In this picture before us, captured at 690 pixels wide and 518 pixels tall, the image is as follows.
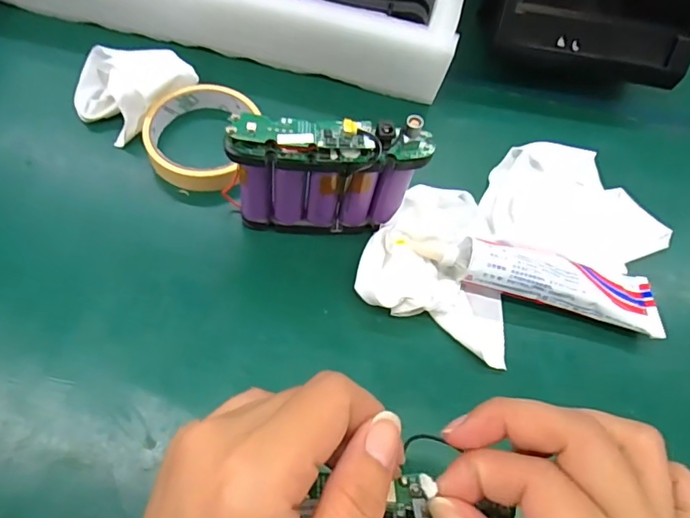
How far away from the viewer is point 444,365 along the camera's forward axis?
12.42 inches

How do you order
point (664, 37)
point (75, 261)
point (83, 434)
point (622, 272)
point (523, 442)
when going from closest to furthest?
point (523, 442), point (83, 434), point (75, 261), point (622, 272), point (664, 37)

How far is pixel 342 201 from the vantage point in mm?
320

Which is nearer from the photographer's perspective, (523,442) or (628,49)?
(523,442)

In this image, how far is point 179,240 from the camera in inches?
13.26

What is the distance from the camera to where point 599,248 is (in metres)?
0.373

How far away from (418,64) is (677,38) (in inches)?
7.85

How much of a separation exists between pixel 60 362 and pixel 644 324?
0.366m

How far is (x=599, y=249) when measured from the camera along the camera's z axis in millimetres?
373

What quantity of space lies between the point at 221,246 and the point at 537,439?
0.237m

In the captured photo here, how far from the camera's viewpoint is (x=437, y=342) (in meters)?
0.323

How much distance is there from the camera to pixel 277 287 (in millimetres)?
331

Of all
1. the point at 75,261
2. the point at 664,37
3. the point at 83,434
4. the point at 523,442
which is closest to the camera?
the point at 523,442

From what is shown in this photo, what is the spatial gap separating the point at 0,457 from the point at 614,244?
1.365 ft

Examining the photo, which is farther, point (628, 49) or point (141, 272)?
point (628, 49)

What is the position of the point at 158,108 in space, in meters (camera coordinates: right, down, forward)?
(-0.141, -0.113, 0.363)

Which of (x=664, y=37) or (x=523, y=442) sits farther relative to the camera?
(x=664, y=37)

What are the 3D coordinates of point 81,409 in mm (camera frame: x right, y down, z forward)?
(-152, 87, 275)

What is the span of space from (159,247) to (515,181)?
0.267 meters

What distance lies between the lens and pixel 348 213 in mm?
334

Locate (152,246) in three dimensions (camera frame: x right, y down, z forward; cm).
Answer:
(-13.2, -0.9, 33.0)

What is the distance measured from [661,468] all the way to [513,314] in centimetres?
17.1

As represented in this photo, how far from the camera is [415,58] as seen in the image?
0.395 metres
